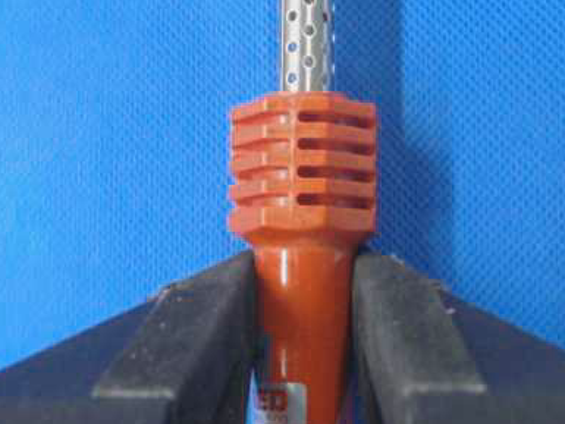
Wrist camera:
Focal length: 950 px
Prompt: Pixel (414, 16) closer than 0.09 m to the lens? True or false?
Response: false

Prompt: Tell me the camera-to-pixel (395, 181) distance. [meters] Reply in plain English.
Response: Approximately 0.152 m.

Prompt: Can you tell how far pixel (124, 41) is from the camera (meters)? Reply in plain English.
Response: It's roughly 0.164 m from the lens.

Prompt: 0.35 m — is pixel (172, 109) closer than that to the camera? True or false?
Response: true

